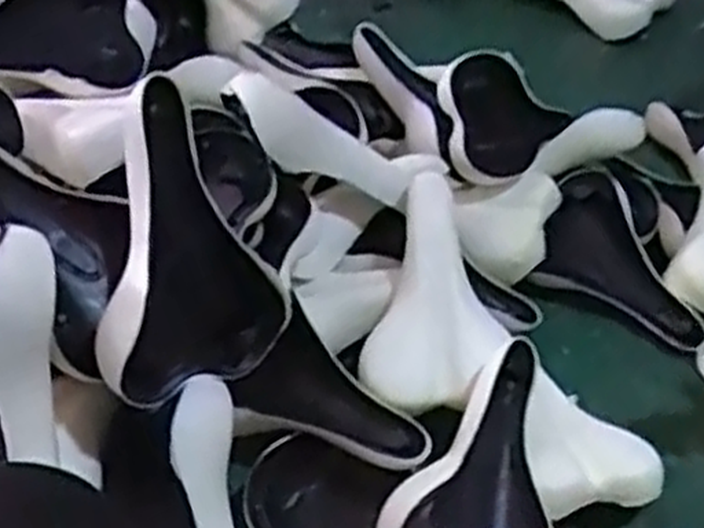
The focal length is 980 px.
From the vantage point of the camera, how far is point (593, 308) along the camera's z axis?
1.124m

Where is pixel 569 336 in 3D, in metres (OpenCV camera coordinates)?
(0.247, 0.082, 1.102)

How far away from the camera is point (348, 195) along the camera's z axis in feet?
3.593

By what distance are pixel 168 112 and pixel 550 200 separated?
540mm

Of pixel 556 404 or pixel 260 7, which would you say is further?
pixel 260 7

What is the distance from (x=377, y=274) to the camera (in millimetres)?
1040

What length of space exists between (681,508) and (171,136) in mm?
585

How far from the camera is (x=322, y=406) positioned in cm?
95.2

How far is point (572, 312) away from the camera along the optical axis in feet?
3.682

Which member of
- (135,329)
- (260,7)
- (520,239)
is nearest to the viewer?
(135,329)

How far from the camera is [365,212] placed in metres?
1.092

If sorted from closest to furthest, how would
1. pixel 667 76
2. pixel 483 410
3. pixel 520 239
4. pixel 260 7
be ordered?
pixel 483 410
pixel 520 239
pixel 260 7
pixel 667 76

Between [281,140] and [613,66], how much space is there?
0.848 m

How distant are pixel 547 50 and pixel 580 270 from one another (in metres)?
0.693

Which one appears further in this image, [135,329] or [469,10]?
[469,10]

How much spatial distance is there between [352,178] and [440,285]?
7.13 inches

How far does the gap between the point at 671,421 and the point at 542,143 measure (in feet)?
1.201

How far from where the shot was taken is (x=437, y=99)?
1.166 metres

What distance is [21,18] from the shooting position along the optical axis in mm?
1040

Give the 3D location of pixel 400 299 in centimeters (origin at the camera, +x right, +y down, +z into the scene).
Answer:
(4.9, 3.5, 97.1)

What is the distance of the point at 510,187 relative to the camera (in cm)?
115.5

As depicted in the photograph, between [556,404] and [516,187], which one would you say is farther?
[516,187]

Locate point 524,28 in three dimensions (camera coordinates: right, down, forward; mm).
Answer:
(310, -424, 1750)
